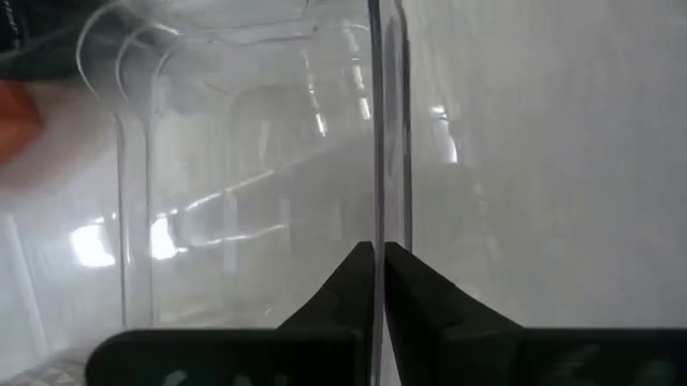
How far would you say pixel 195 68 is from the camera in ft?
1.032

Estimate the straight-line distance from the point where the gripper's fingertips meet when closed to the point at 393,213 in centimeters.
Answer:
17.6

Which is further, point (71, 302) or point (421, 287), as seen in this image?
point (71, 302)

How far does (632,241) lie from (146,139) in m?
0.414

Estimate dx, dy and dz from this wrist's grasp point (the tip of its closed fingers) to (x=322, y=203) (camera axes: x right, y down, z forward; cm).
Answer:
(-3.0, -1.3, 18.6)

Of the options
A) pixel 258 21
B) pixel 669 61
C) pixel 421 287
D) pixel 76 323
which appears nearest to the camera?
pixel 421 287

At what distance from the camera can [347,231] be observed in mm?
293

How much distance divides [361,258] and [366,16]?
0.818 feet

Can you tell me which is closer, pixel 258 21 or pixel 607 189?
pixel 607 189

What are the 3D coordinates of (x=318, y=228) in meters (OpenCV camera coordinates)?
(-0.024, 0.028, 0.298)

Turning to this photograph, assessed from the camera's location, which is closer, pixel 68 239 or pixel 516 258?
pixel 516 258

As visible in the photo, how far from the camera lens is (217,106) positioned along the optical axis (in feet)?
1.023

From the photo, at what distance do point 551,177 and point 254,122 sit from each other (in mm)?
243

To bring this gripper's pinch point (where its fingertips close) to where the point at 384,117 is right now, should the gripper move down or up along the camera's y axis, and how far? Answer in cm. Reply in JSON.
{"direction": "up", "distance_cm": 8.3}

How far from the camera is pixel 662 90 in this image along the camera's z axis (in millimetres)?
240

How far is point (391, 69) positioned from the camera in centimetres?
27.9

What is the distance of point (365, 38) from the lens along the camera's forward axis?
0.281 metres

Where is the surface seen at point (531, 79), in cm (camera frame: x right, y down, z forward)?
(13.8, -8.7, 25.7)

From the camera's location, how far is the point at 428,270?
8.3 centimetres

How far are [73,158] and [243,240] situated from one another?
204mm

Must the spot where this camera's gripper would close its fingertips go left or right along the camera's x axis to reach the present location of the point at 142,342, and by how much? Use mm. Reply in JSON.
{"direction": "left", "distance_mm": 31}

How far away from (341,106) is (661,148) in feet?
0.766

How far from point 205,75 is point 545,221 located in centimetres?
31.0

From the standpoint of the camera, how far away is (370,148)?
28.5 centimetres

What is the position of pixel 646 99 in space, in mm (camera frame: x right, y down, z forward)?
(211, -68, 242)

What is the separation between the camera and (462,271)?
0.274 meters

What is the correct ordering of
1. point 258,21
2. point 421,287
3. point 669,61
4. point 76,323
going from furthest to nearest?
point 76,323
point 258,21
point 669,61
point 421,287
